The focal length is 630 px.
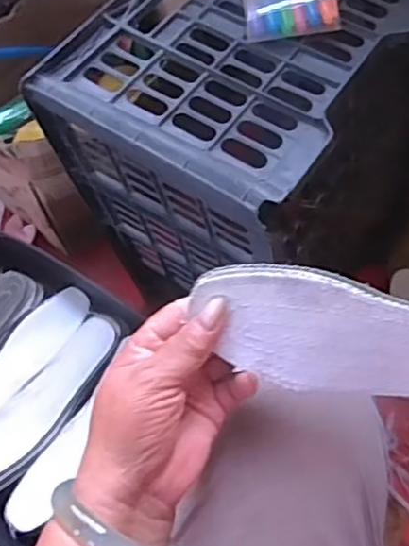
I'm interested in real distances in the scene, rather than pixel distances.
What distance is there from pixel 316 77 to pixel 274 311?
0.875 ft

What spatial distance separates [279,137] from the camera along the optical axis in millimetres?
516

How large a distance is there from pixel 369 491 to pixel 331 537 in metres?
0.050

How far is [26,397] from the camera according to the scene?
80.6 cm

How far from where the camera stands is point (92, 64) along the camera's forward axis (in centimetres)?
58.3

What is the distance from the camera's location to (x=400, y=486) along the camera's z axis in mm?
807

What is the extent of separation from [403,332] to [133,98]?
332 millimetres

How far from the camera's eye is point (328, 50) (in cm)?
55.4

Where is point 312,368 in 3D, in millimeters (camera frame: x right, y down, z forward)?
(64, 54, 368)

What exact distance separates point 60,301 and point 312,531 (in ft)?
1.789

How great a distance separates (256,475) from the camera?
0.393 m

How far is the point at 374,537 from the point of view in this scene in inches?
17.18

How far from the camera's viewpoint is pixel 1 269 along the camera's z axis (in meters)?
0.888

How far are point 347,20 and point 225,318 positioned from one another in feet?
1.150

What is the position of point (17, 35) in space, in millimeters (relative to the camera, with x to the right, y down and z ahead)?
(-275, -356, 939)

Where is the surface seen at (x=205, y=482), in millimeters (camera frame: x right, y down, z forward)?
(3, 128, 413)

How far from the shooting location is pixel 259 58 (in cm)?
55.8
